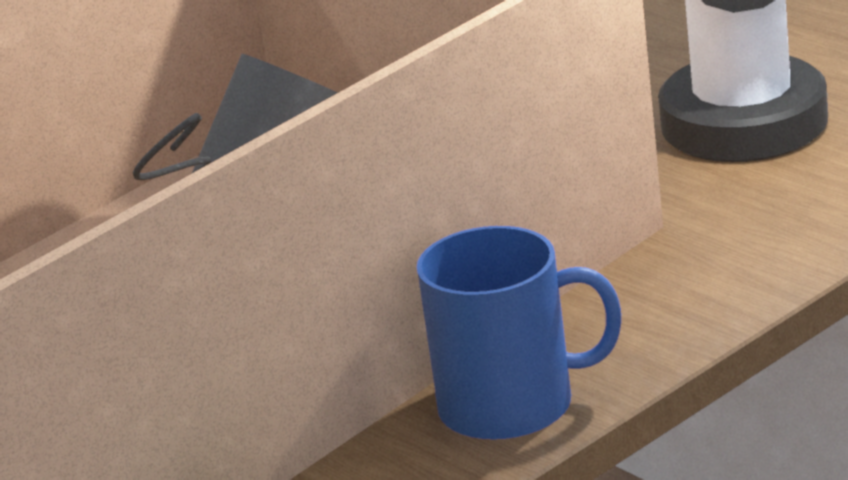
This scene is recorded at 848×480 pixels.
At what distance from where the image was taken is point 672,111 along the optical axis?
180.9cm

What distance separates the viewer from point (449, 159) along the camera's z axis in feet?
5.04

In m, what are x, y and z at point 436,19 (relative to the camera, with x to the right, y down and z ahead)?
(0.009, -0.161, 1.780)

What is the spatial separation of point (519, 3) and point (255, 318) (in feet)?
0.90

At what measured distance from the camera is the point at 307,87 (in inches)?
66.25

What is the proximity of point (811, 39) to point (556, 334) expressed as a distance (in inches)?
22.19

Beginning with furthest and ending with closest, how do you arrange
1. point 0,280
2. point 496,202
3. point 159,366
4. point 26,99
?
point 26,99 > point 496,202 > point 159,366 > point 0,280

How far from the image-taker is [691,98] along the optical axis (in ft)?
5.97

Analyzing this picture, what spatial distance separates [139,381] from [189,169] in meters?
0.53

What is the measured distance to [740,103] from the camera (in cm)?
179.6

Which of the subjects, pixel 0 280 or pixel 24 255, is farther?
pixel 24 255

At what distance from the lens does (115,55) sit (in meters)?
1.83

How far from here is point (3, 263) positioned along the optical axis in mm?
1796

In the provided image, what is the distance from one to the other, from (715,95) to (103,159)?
0.46 m

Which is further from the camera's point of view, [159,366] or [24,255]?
[24,255]

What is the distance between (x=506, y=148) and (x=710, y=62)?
0.28 m

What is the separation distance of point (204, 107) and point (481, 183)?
16.08 inches

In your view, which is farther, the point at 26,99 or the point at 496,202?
the point at 26,99

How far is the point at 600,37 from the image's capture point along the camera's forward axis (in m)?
1.62

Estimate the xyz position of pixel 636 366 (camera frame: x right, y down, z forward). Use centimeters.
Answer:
(13.6, 8.1, 156.4)

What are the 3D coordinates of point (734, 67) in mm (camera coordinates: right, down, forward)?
(227, -126, 1783)

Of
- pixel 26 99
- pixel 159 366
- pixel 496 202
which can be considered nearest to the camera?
pixel 159 366

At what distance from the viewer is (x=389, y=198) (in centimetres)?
150.4
